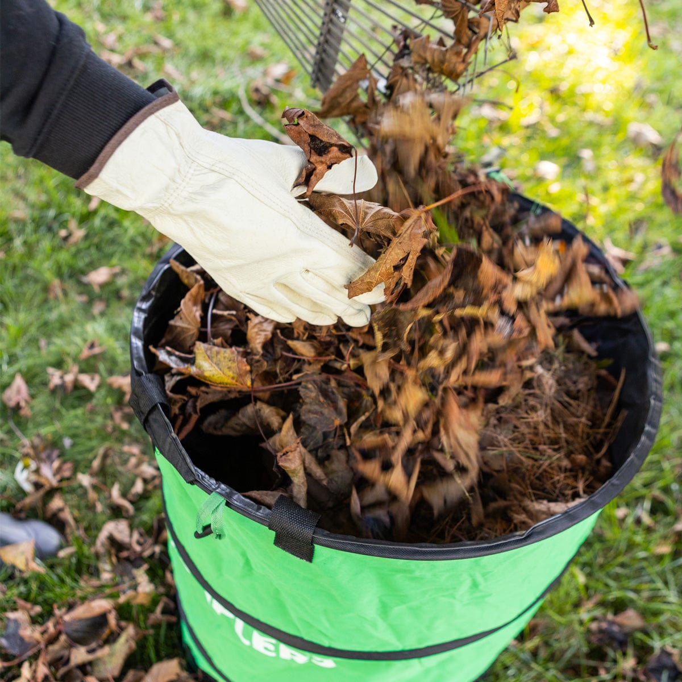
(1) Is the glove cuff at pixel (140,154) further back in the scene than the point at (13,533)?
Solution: no
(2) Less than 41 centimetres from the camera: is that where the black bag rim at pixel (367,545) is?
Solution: no
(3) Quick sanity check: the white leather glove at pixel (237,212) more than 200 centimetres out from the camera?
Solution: no
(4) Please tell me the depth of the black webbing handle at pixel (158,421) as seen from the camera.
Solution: roughly 77.1 centimetres
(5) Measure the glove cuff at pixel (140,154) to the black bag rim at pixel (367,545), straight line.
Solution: roughly 34.8 centimetres
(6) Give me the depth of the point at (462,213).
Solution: roughly 87.5 centimetres
